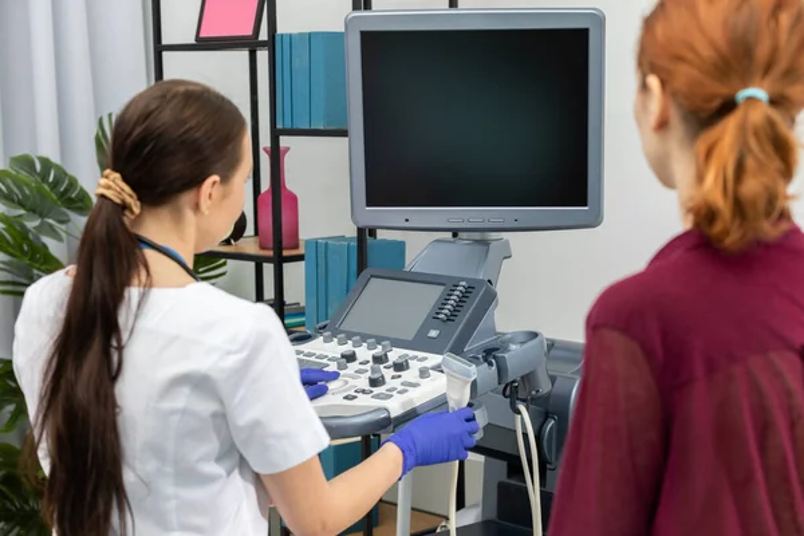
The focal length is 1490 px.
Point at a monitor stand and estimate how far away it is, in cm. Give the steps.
Pixel: (464, 256)
Opposite edges: (405, 268), (509, 253)
Apparent size = sqrt((509 - 405)^2 + (268 - 253)^2) = 105 px
Physical size: about 18.7 cm
Distance from the camera = focal length * physical size / apparent size = 1490 * 18.7 / 105 = 265.4 cm
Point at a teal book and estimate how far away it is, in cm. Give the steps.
Pixel: (300, 79)
Opposite edges: (300, 34), (300, 127)
Apparent size = 127 - 34 = 93 px
Physical size: about 19.4 cm
Distance from the camera = focal length * physical size / apparent size = 1490 * 19.4 / 93 = 310.8 cm
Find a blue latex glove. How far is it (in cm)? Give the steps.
Pixel: (436, 438)
Opposite edges: (399, 449), (477, 425)
Apparent size = sqrt((477 - 399)^2 + (449 - 425)^2) = 82 px
Physical size: about 12.3 cm
Distance from the camera = focal length * physical size / apparent size = 1490 * 12.3 / 82 = 223.5 cm
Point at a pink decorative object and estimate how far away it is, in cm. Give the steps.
Pixel: (286, 212)
Opposite edges: (280, 148), (283, 248)
Apparent size = sqrt((283 - 280)^2 + (248 - 148)^2) = 100 px
Physical size: about 22.4 cm
Distance from the camera = focal length * physical size / apparent size = 1490 * 22.4 / 100 = 333.8 cm
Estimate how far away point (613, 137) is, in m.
3.07
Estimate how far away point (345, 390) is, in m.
2.30
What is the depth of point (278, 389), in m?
1.95
